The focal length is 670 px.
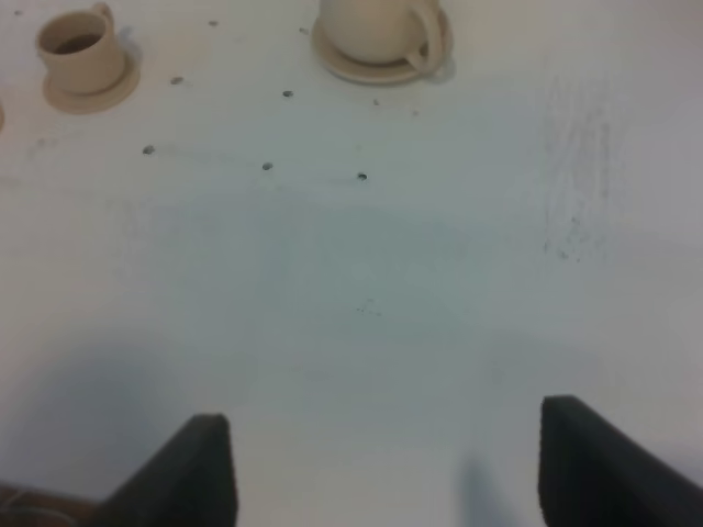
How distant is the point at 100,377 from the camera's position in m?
0.379

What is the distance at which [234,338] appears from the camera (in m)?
0.386

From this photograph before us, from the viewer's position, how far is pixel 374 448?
0.346 m

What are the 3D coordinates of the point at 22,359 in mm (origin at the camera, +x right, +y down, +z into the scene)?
(-191, 55, 390)

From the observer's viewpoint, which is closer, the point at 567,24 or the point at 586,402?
the point at 586,402

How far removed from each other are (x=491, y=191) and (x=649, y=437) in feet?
0.569

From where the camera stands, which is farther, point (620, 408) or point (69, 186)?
point (69, 186)

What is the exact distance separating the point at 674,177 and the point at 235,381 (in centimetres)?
30.3

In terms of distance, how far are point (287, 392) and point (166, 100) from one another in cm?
25.6

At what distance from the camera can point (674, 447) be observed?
13.41 inches

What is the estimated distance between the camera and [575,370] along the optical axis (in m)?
0.364

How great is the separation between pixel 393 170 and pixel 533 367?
0.161 metres

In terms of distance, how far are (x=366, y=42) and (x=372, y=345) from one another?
0.237 metres

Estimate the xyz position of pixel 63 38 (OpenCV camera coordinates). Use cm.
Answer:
(-21.7, -16.9, 50.5)

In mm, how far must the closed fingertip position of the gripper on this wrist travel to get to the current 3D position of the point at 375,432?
237

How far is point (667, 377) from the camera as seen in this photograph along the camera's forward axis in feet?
1.183

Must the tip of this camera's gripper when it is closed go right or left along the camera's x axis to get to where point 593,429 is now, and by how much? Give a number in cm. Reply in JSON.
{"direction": "right", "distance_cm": 3.3}

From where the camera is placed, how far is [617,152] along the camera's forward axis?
0.446 meters

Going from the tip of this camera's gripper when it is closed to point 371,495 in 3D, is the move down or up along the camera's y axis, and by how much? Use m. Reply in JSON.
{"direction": "down", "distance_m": 0.085}

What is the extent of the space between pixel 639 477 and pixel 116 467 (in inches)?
12.44

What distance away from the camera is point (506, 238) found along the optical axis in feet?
1.353

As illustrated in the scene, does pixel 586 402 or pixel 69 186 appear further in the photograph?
pixel 69 186

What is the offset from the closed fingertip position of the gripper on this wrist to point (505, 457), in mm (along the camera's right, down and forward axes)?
(74, 68, 220)

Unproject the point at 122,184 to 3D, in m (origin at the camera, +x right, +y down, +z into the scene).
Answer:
(-0.156, -0.054, 0.454)

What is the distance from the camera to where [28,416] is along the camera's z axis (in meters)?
0.367
